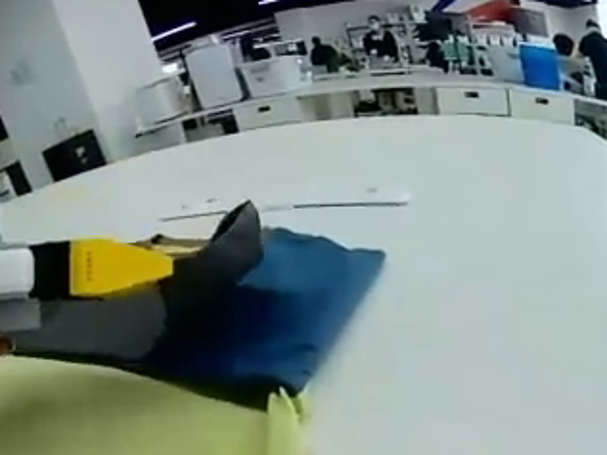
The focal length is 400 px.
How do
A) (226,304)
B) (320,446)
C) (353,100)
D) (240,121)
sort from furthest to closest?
(353,100) → (240,121) → (226,304) → (320,446)

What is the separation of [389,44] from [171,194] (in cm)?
490.1

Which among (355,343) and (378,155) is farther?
(378,155)

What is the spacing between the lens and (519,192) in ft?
1.331

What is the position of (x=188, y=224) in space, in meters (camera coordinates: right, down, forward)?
(-0.129, -0.005, 0.449)

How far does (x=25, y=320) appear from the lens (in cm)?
15.8

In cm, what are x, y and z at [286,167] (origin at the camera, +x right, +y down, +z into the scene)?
(-2.3, -9.1, 61.0)

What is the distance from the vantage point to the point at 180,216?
18.95 inches

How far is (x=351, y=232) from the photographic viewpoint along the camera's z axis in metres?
0.354

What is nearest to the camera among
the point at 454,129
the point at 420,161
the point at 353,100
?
the point at 420,161

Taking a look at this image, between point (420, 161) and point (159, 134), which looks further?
point (159, 134)

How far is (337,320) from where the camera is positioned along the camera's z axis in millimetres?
219

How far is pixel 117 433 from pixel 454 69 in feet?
17.551

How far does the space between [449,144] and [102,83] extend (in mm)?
2481

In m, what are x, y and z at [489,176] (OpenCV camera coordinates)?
(0.227, -0.075, 0.459)

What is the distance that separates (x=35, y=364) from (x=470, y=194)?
432 millimetres

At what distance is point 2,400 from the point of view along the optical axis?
196 millimetres

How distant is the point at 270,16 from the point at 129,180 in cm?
600.5

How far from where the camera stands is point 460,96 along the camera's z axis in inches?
77.60

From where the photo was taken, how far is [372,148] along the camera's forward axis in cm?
64.7

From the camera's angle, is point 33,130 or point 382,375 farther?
point 33,130

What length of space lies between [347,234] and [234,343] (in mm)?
172

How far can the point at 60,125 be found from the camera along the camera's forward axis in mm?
2424
